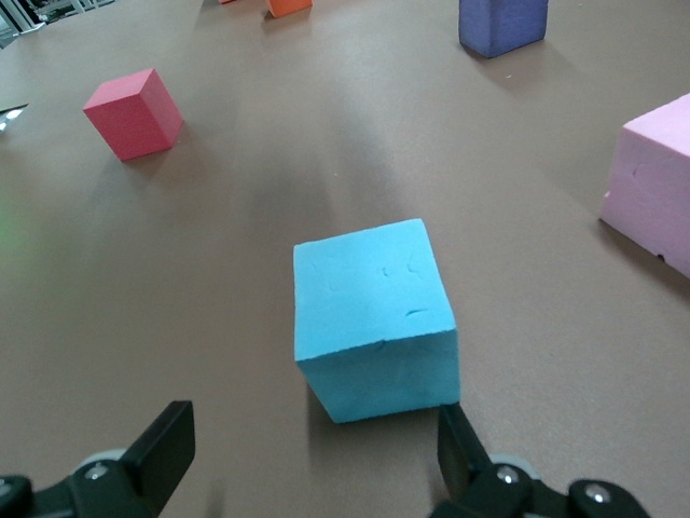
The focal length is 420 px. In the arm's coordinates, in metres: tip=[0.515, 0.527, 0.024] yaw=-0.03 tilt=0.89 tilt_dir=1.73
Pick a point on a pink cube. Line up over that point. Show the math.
Pink cube: pixel (645, 207)
Spot straight below the gripper: (341, 442)
Gap right in the image ≈ 0.163 m
Gap up in the image ≈ 0.090 m
Image right, in the arm's axes = (cos(yaw), sin(yaw)) = (cos(-0.03), sin(-0.03)) = (1.000, -0.030)
Image up, in the arm's axes = (-sin(yaw), cos(yaw)) = (0.030, 1.000)
Move = gap right · image right + gap up · image up = 0.163 · (1.000, -0.030) + 0.090 · (0.030, 1.000) = (0.166, 0.085) m
New position = tip + move = (0.515, 0.527) + (0.166, 0.085) = (0.681, 0.612) m
Length of the move = √(0.166² + 0.085²) = 0.186 m
Lined up before moving (within 0.02 m)? 0.186 ≥ 0.02, so no
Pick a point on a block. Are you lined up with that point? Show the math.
Block: pixel (374, 321)
Spot straight below the gripper: (341, 442)
Gap right in the image ≈ 0.027 m
Gap up in the image ≈ 0.021 m
Image right, in the arm's axes = (cos(yaw), sin(yaw)) = (cos(-0.03), sin(-0.03)) = (1.000, -0.030)
Image up, in the arm's axes = (-sin(yaw), cos(yaw)) = (0.030, 1.000)
Move = gap right · image right + gap up · image up = 0.027 · (1.000, -0.030) + 0.021 · (0.030, 1.000) = (0.028, 0.020) m
New position = tip + move = (0.515, 0.527) + (0.028, 0.020) = (0.543, 0.547) m
Length of the move = √(0.028² + 0.020²) = 0.034 m
Lined up (within 0.02 m)? 0.034 ≥ 0.02, so no
